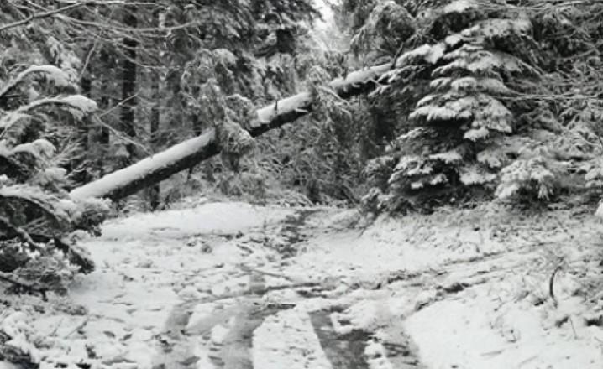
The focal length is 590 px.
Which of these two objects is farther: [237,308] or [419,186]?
[419,186]

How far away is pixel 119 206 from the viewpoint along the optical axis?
19797 millimetres

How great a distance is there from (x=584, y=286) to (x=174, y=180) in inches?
807

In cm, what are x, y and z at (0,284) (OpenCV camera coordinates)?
(-370, 123, 721)

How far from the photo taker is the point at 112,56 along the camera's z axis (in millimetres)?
17766

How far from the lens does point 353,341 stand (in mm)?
7055

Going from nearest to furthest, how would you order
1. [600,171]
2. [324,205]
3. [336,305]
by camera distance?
1. [600,171]
2. [336,305]
3. [324,205]

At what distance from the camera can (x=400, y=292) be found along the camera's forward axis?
8766 mm

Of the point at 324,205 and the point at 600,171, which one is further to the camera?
the point at 324,205

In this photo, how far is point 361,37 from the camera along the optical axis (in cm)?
1516

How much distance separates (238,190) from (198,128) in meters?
2.93

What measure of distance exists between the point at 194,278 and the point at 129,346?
349 cm

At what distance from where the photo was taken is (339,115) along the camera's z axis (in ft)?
48.5

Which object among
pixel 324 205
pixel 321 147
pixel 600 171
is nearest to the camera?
pixel 600 171

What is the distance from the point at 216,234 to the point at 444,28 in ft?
23.4

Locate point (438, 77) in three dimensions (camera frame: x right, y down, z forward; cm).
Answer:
(314, -245, 1340)

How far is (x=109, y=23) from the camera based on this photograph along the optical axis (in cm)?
737

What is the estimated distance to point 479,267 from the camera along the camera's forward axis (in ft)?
30.2

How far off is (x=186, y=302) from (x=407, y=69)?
7940 millimetres

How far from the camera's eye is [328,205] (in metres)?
28.2

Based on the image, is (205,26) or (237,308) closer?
(237,308)

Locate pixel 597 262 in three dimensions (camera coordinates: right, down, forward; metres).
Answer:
(3.67, 0.96, 7.26)

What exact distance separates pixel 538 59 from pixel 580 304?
8.59 metres
